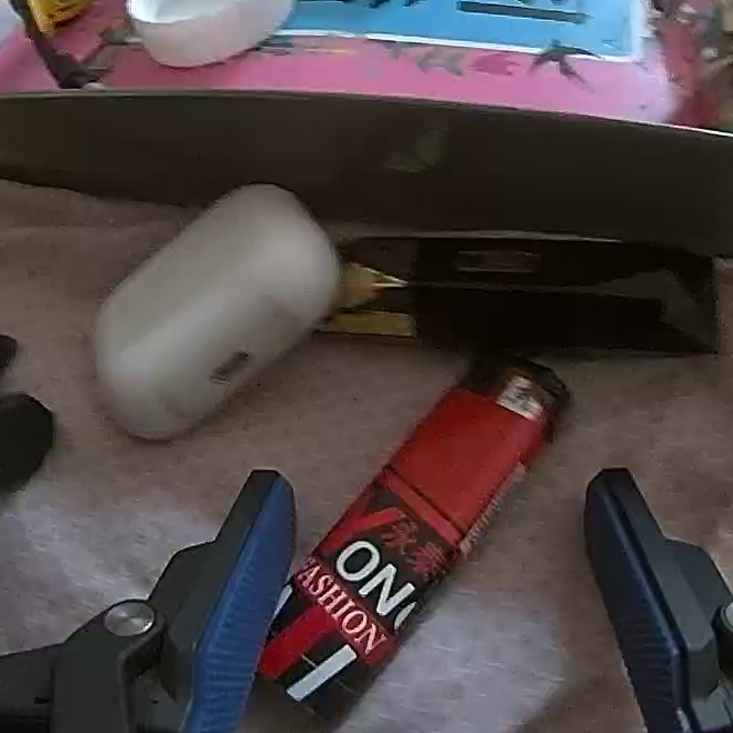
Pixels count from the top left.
**What's the red lighter's width?**
0.021 meters.

**Give the 3D distance separating the black box seen at (542, 294) and the red lighter seen at (431, 522).
(A) 0.022 meters
(B) 0.047 meters**
(B)

**Find the distance between the black box and the camera.
(A) 0.261 meters
(B) 0.527 meters
(C) 0.064 meters
(D) 0.130 meters**
(D)

**Need depth of the red lighter from the camera.
(A) 0.060 meters
(B) 0.113 meters**
(B)

